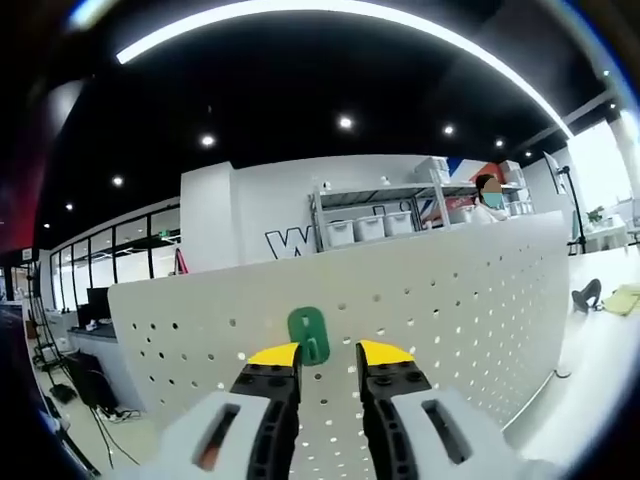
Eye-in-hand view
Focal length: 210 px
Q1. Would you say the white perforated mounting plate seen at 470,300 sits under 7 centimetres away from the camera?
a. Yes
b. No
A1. b

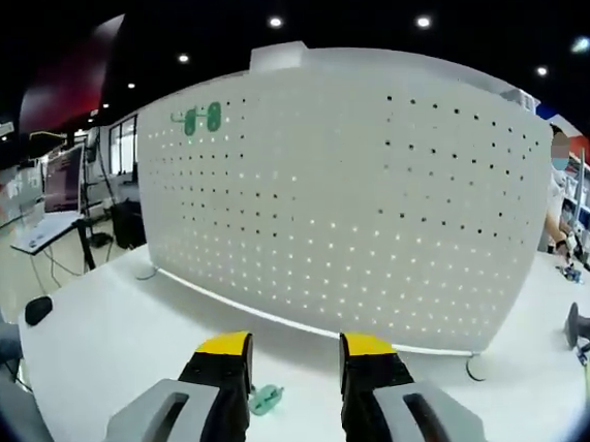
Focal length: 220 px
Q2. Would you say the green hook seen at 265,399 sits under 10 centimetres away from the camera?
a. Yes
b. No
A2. b

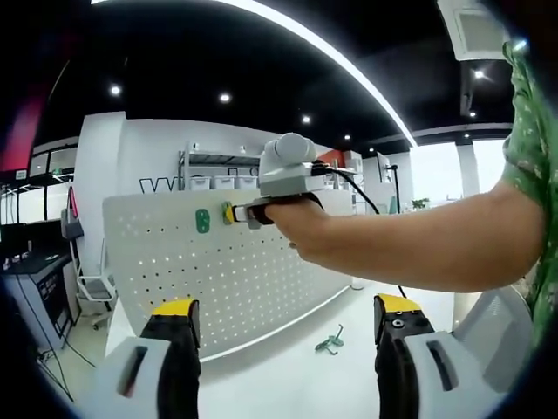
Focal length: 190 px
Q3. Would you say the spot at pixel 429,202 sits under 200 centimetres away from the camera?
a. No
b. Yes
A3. a

